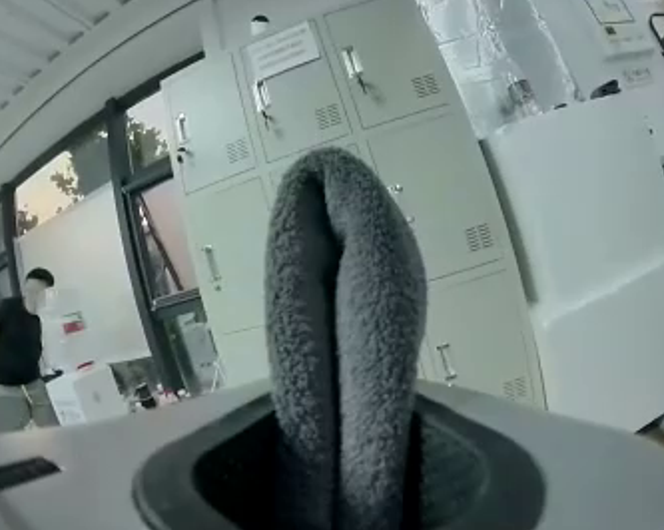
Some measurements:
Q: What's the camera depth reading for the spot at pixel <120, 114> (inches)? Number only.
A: 67.9
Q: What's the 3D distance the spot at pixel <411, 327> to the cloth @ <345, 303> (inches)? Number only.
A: 0.7
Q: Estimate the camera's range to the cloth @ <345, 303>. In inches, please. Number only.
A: 3.1
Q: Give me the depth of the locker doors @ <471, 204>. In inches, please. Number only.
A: 28.5
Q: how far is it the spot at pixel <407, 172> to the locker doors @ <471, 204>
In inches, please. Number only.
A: 7.4
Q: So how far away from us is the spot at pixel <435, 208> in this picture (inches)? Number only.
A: 29.2
